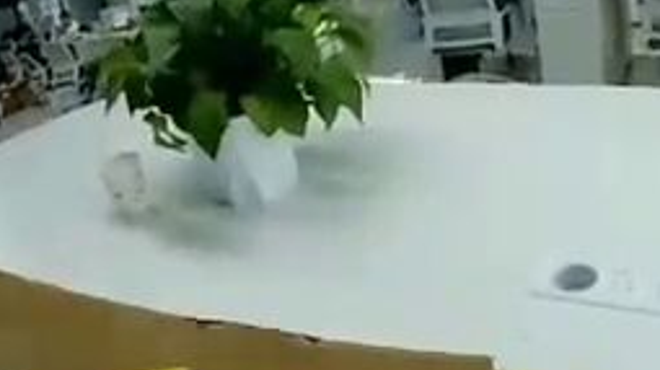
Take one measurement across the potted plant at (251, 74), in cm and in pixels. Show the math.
Physical size: about 24.4 cm
Edges: (159, 0), (310, 122)
Apparent size = sqrt((310 - 159)^2 + (122 - 0)^2) = 194 px
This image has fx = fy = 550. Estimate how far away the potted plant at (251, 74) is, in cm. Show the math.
Distance from the camera = focal length * physical size / apparent size = 550 * 24.4 / 194 = 69.2 cm
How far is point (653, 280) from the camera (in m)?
0.418
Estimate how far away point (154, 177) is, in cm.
91.4
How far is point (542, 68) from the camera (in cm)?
304.5
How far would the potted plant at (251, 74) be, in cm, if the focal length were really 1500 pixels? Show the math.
Distance from the camera = focal length * physical size / apparent size = 1500 * 24.4 / 194 = 188.7 cm
